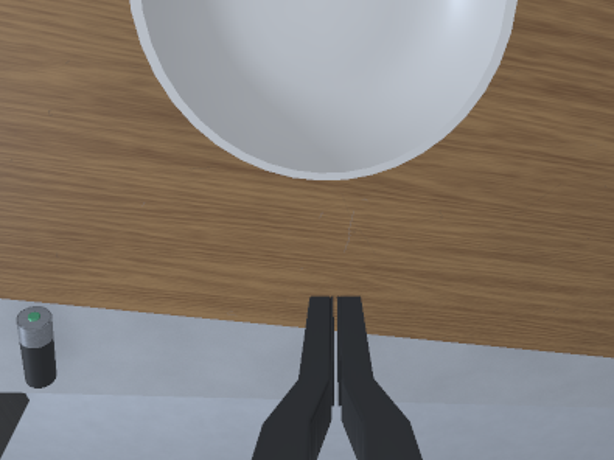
What is the distance between the camera and the bowl at column 324, row 45?
A. 0.158 m
B. 0.102 m
C. 0.379 m
D. 0.245 m
A. 0.158 m
Please report the distance between the lens and the spot at pixel column 446, row 313.
A. 0.393 m
B. 0.243 m
B. 0.243 m
Which lies at a shorter distance from the camera: the battery at column 36, row 345 or the spot at pixel column 16, row 196?
A. the spot at pixel column 16, row 196
B. the battery at column 36, row 345
A. the spot at pixel column 16, row 196
At what distance from the camera does the spot at pixel column 143, row 238 appear?
A. 0.425 m
B. 0.110 m
C. 0.216 m
D. 0.056 m
C. 0.216 m
distance from camera to the spot at pixel column 381, row 314?
A. 0.157 m
B. 0.590 m
C. 0.380 m
D. 0.244 m
D. 0.244 m
Are the camera and the spot at pixel column 218, row 62 separated by more than 0.21 m?
A. No
B. Yes
A. No
How far is the spot at pixel column 406, row 356 from me, looking through this camera?
A. 0.267 m
B. 0.181 m
C. 0.395 m
D. 0.122 m
A. 0.267 m
Would you say the spot at pixel column 291, row 187 sits under 0.1 m away from the camera?
A. Yes
B. No
B. No
